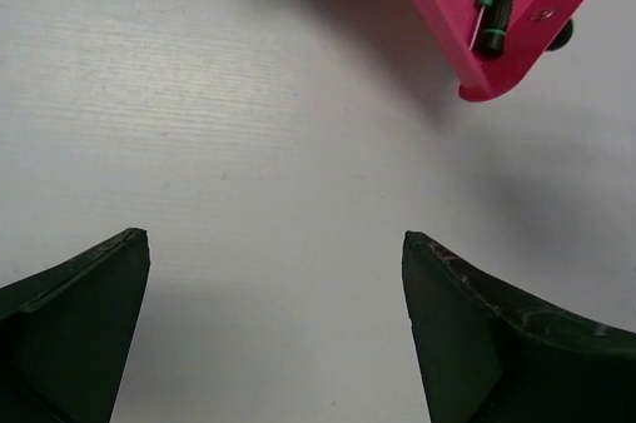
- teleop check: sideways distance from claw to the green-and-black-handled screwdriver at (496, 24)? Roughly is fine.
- right: 15 cm
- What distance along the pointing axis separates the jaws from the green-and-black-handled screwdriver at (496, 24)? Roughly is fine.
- ~22 cm
